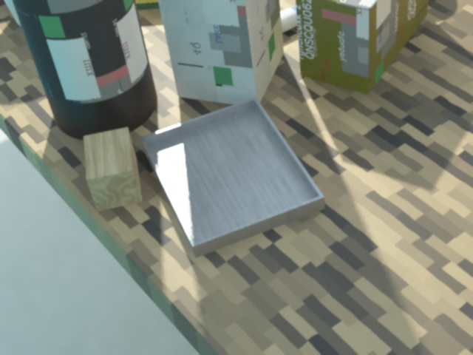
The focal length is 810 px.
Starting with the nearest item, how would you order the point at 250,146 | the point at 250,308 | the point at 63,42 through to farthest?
1. the point at 250,308
2. the point at 63,42
3. the point at 250,146

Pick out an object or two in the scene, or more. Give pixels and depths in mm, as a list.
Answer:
- tray (230, 176): 602 mm

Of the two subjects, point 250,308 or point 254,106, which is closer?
point 250,308

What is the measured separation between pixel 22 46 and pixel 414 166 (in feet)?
1.26

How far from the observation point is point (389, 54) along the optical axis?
0.67 meters

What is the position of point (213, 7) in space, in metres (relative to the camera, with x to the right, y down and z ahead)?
(-0.017, -0.126, 0.599)

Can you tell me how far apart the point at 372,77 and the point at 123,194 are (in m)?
0.22

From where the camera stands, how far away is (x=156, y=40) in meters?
0.74

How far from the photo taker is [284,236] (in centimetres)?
55.9

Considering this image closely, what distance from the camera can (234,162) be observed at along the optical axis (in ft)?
2.01

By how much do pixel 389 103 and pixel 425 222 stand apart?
127 millimetres

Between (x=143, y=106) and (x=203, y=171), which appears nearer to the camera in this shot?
(x=203, y=171)

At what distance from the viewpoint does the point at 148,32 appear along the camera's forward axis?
75.0cm

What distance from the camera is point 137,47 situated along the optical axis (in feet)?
2.04

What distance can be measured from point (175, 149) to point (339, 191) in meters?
0.13

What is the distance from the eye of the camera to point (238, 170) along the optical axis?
0.60 meters

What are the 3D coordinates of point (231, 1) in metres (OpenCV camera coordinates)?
(-0.004, -0.128, 0.589)
